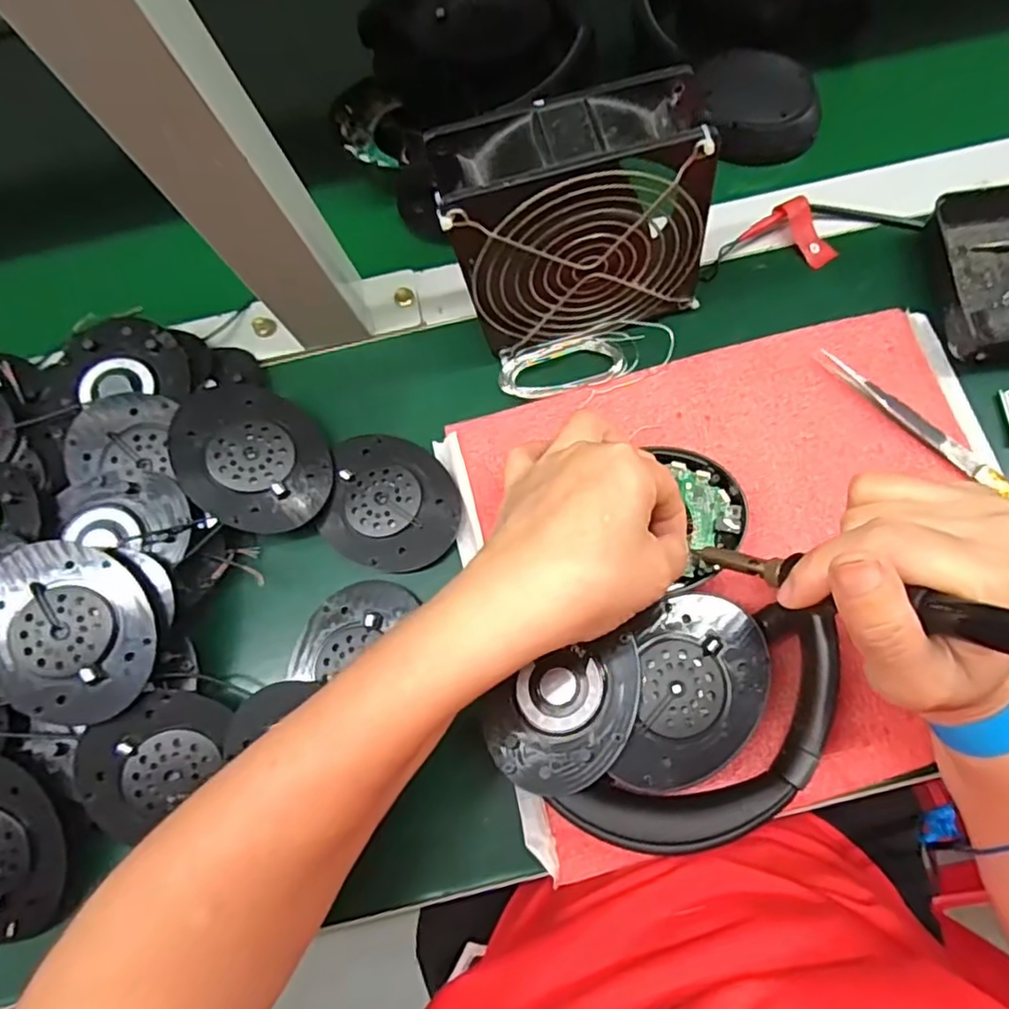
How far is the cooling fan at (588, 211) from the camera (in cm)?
31.7
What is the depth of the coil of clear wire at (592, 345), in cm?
35.6
